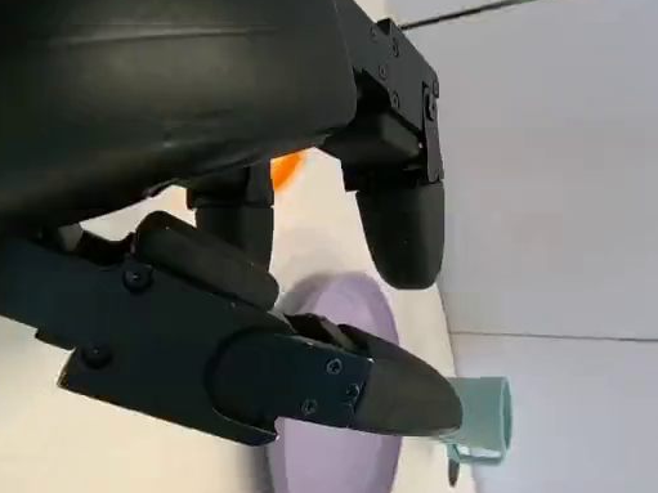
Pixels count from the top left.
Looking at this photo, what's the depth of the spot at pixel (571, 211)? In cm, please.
53.2 cm
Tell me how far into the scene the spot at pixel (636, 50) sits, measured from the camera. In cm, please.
44.6 cm
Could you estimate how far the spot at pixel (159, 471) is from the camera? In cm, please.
24.3 cm
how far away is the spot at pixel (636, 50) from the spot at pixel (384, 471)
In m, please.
0.438 m
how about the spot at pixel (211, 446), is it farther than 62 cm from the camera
no
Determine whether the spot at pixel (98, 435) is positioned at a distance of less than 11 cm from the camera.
no
